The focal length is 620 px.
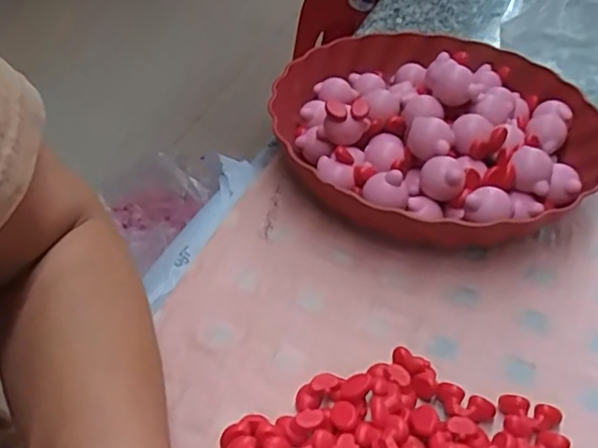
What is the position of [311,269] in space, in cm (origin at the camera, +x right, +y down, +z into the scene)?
(0.8, 2.9, 40.0)

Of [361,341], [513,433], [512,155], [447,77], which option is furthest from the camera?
[447,77]

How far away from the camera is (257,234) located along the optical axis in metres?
0.420

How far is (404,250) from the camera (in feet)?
1.358

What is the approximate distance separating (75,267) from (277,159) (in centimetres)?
21.3

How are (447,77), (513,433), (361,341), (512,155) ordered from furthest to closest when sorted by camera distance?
(447,77) > (512,155) > (361,341) > (513,433)

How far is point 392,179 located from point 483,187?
57 mm

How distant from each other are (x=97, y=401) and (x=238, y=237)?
168 mm

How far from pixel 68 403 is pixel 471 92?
33.4 cm

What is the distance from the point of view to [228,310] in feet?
1.228

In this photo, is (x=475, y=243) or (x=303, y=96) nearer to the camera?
(x=475, y=243)

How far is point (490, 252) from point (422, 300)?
67mm

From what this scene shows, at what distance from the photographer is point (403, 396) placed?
32.7 centimetres

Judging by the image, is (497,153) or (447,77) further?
(447,77)

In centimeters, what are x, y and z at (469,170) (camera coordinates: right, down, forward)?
(11.3, -3.5, 41.1)

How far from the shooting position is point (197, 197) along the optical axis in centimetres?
124.0

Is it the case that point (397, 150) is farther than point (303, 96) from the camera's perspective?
No

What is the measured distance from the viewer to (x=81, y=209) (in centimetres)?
32.6

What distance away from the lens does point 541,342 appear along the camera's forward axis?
14.35 inches

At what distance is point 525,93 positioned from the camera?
1.659ft

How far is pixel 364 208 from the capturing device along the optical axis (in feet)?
1.266

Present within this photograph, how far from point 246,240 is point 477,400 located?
0.583ft

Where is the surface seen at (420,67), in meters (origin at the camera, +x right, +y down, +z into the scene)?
(0.106, -0.137, 0.538)
